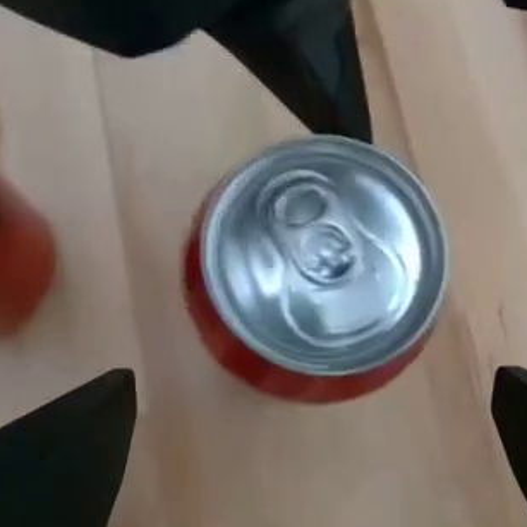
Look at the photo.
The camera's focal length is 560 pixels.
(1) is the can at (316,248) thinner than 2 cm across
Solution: no
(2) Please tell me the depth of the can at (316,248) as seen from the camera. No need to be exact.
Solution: 12 cm
